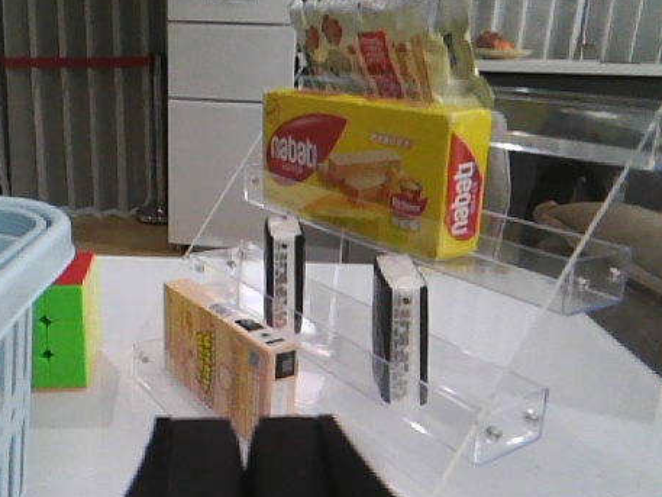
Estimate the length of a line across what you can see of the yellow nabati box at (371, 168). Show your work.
Actual span: about 9.4 cm
Edge pixels: (365, 236), (379, 99)
Span in the image = sqrt((379 - 365)^2 + (236 - 99)^2) = 138 px
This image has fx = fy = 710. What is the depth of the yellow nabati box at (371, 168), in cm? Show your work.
Distance from the camera = focal length * actual span / span in the image = 710 * 9.4 / 138 = 48.4 cm
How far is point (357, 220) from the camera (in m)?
0.508
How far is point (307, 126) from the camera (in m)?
0.534
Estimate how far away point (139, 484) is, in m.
0.096
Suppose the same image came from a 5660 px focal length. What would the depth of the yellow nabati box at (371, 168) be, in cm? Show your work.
Distance from the camera = focal length * actual span / span in the image = 5660 * 9.4 / 138 = 385.5 cm
